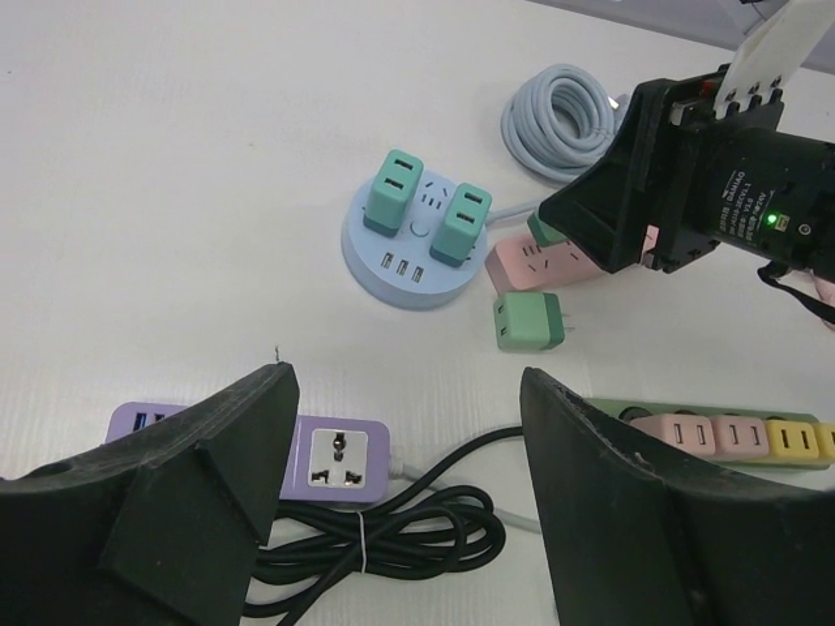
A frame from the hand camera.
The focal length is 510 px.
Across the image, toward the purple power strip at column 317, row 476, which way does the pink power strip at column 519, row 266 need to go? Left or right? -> left
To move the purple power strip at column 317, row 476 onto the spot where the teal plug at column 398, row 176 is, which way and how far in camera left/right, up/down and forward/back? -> right by 4.6 cm, up by 18.6 cm, forward by 3.5 cm
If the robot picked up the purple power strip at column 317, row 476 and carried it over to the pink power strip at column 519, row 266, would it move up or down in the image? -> up
